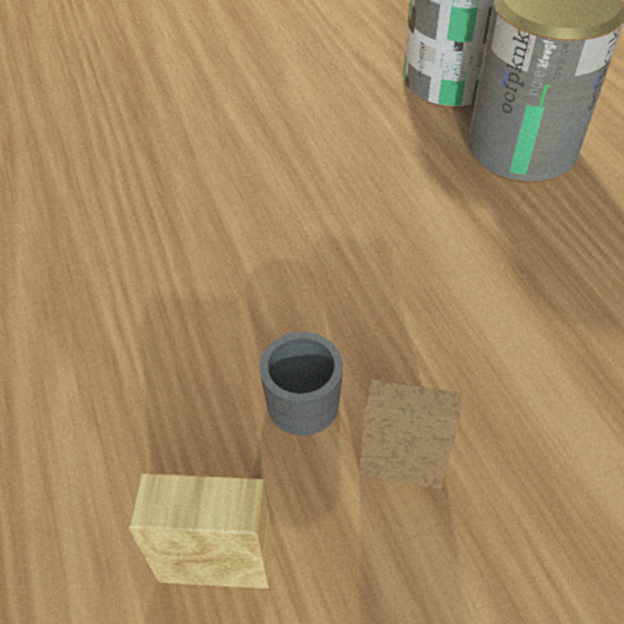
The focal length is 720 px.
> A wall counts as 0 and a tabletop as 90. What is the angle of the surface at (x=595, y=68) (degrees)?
0
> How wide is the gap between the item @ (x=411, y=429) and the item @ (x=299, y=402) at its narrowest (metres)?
0.02
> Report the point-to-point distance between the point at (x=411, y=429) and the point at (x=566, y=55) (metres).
0.24
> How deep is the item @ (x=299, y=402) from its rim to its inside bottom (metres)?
0.03
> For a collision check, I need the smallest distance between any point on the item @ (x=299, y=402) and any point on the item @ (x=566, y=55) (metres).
0.19
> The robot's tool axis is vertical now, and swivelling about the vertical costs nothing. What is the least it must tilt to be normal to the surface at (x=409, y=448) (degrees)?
90
